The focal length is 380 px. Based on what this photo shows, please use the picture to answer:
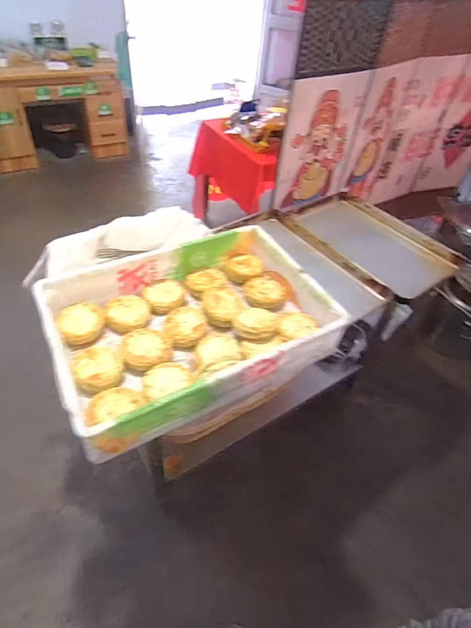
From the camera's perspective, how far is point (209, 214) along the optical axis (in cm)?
281.4

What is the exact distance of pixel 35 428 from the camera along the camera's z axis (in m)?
1.754

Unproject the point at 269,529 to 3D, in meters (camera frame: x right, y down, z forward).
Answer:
(0.143, 0.894, 1.680)

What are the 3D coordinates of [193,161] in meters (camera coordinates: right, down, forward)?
(-0.307, -1.109, 2.701)

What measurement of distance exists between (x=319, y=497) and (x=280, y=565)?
304 millimetres

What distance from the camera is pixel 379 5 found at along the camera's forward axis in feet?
4.725

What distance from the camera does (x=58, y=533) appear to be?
1.586 m

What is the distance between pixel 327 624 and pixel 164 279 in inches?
56.86

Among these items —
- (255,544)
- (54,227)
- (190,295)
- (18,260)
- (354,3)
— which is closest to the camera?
(190,295)

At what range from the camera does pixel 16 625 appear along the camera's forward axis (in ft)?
4.266

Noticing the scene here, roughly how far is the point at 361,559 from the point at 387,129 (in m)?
2.137

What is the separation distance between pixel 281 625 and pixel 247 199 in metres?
2.044

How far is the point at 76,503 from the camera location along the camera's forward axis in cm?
166.5

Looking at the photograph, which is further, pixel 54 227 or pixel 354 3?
pixel 54 227

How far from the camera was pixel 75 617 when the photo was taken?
131.3 cm

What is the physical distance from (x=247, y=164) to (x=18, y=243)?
1.410 meters

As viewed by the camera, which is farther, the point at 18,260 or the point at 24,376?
the point at 18,260

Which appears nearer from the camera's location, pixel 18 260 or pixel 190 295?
pixel 190 295

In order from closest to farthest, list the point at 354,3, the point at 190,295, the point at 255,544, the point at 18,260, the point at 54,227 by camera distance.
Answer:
the point at 190,295 → the point at 354,3 → the point at 255,544 → the point at 18,260 → the point at 54,227

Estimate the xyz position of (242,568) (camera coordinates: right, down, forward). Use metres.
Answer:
(0.026, 1.017, 1.628)

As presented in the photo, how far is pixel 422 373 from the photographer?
6.727 feet

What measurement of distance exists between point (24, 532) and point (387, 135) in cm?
264.0

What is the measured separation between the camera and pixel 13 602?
4.362ft
